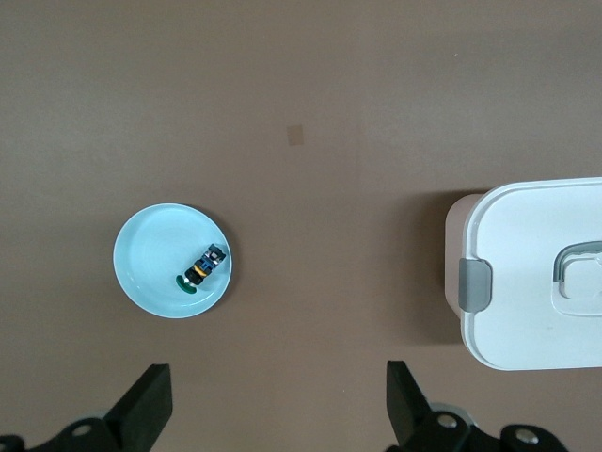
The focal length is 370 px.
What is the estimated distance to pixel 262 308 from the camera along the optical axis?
603 millimetres

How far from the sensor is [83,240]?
0.582 m

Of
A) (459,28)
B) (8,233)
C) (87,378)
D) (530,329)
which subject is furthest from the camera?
(87,378)

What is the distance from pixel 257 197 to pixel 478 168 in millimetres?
349

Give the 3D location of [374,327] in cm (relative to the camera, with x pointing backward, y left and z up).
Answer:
(-60.9, -11.9, -16.2)

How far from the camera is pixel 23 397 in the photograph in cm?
62.7

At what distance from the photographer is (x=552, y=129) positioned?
0.558m

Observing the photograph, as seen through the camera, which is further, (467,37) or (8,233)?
(8,233)

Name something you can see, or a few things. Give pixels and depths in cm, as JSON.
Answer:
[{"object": "box", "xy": [535, 273], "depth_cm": 43.9}]

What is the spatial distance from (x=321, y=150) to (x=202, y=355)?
1.290 feet

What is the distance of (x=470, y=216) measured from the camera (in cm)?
43.6

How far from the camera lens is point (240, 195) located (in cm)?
57.2

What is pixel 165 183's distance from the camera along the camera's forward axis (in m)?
0.568

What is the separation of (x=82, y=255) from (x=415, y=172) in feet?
1.800

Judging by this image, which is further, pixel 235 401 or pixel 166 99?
pixel 235 401

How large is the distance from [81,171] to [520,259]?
634mm

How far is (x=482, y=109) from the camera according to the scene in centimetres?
55.2

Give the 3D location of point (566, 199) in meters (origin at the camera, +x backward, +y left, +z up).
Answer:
(-0.423, -0.308, 0.036)
